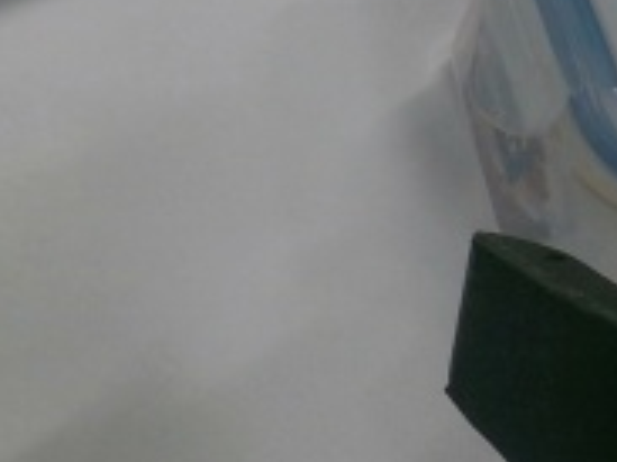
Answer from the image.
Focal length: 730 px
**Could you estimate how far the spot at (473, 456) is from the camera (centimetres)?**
That's 14.3 cm.

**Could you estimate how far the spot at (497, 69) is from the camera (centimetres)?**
That's 16.5 cm.

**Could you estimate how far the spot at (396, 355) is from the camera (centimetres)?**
That's 15.2 cm.

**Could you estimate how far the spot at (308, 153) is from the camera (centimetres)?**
That's 17.8 cm.

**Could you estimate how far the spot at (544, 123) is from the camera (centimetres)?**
That's 14.3 cm.

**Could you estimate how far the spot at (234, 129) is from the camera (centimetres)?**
That's 17.7 cm.

